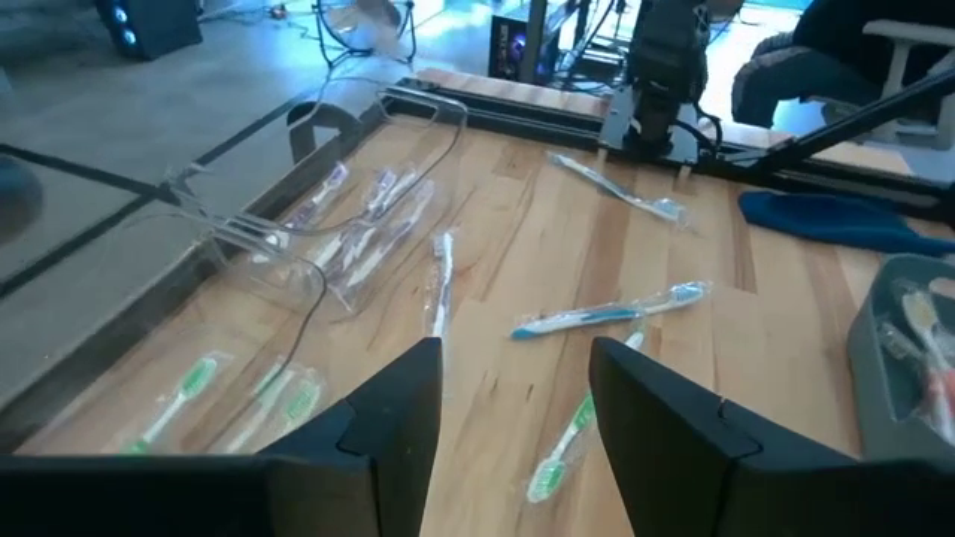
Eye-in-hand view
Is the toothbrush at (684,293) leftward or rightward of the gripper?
Right.
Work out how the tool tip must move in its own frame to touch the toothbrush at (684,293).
Right by 18.2cm, down by 11.9cm, forward by 32.8cm.
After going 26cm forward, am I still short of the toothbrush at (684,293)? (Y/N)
Y.
